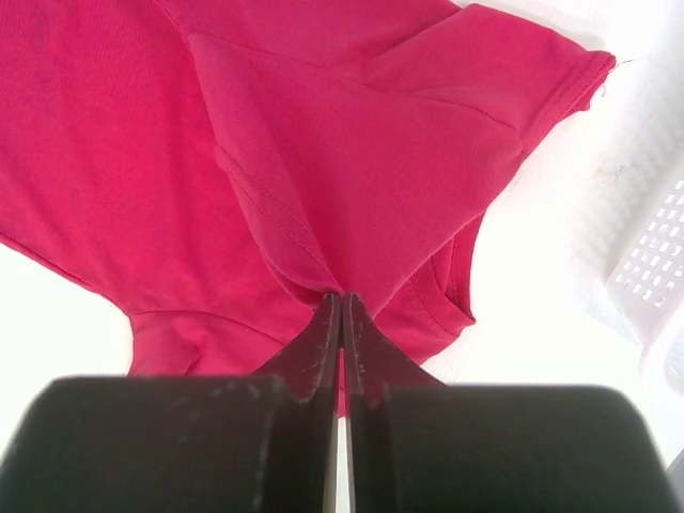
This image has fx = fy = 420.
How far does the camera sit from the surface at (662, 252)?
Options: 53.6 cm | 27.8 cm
27.8 cm
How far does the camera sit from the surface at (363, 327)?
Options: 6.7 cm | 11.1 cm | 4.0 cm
11.1 cm
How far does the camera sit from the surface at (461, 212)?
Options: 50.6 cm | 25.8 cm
25.8 cm
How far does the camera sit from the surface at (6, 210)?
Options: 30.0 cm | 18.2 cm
30.0 cm
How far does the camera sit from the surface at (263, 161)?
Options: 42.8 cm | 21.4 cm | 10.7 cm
21.4 cm
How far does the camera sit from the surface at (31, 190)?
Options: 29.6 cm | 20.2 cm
29.6 cm
